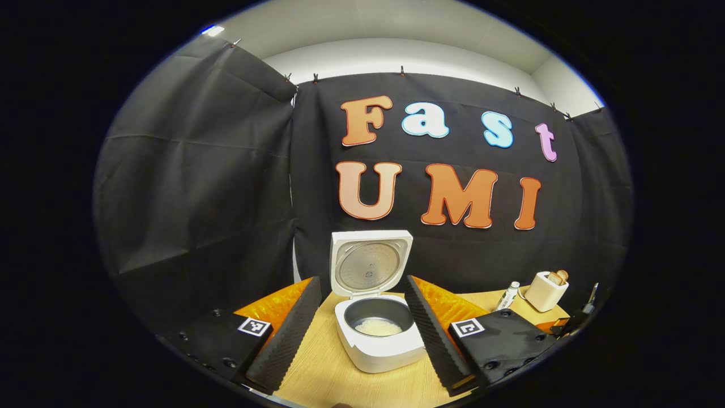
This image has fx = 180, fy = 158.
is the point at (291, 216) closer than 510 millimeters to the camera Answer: Nope
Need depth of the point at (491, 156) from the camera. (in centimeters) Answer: 71.1 centimeters
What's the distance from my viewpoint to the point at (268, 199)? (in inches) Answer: 31.8 inches
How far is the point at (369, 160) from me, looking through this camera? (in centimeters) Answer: 87.1 centimeters
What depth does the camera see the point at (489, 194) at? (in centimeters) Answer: 73.0 centimeters
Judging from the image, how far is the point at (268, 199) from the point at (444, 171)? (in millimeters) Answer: 860 millimeters
